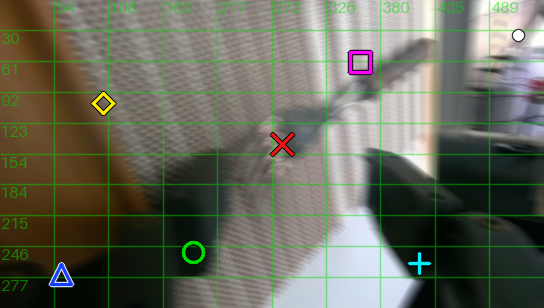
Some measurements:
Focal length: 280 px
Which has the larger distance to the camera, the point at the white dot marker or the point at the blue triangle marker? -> the point at the white dot marker
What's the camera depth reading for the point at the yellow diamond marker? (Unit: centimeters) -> about 7.2 centimeters
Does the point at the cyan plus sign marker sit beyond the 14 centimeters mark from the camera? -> no
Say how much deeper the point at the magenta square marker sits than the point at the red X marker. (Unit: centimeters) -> about 3.5 centimeters
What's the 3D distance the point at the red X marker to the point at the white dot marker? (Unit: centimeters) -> about 428.3 centimeters
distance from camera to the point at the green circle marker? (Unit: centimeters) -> about 6.8 centimeters
